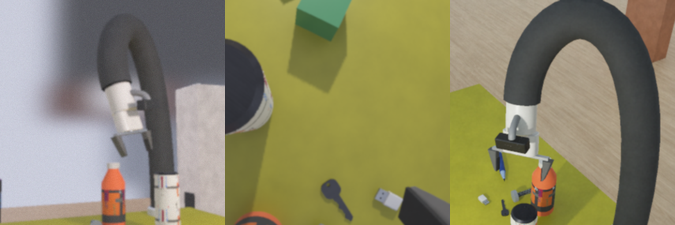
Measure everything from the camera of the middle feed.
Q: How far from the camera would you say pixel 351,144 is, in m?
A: 0.274m
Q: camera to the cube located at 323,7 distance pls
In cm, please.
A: 23.3cm
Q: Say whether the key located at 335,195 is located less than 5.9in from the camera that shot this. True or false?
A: False
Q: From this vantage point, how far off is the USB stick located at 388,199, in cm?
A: 27.0cm
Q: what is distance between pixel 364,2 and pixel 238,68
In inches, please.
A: 8.1in
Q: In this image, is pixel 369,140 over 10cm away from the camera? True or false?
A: True
